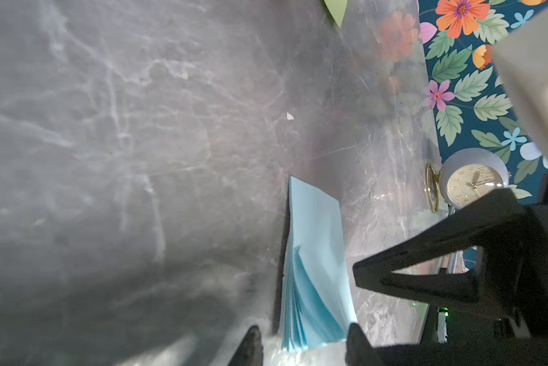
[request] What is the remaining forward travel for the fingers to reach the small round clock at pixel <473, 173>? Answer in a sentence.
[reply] The fingertips would draw even with the small round clock at pixel <473, 173> after a forward move of 0.288 metres.
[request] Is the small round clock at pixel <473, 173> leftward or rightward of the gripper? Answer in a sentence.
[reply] Relative to the end effector, the small round clock at pixel <473, 173> falls on the right.
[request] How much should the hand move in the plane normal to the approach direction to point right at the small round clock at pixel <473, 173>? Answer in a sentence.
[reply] The in-plane displacement from the gripper axis to the small round clock at pixel <473, 173> amounts to 0.235 metres right and 0.073 metres down.
